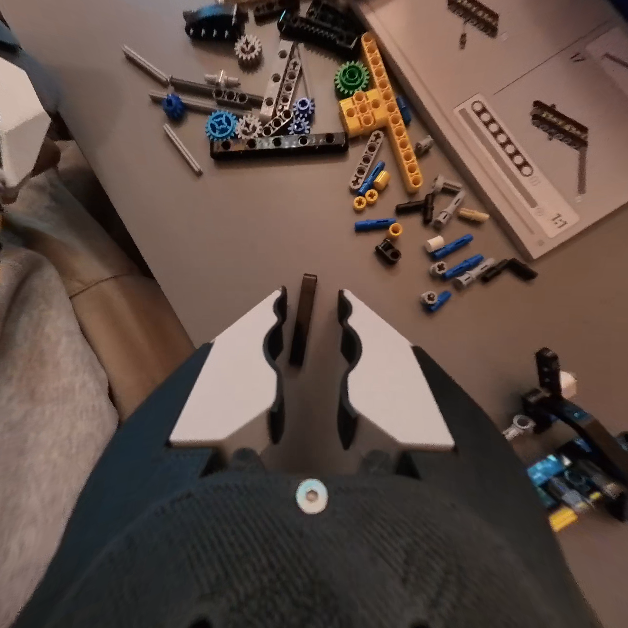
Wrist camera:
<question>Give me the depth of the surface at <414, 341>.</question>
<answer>0.157 metres</answer>
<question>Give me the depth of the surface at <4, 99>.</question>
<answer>0.120 metres</answer>
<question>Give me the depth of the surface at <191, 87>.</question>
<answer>0.172 metres</answer>
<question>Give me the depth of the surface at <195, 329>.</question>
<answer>0.165 metres</answer>
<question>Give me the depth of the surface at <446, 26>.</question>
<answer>0.161 metres</answer>
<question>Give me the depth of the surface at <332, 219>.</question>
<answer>0.165 metres</answer>
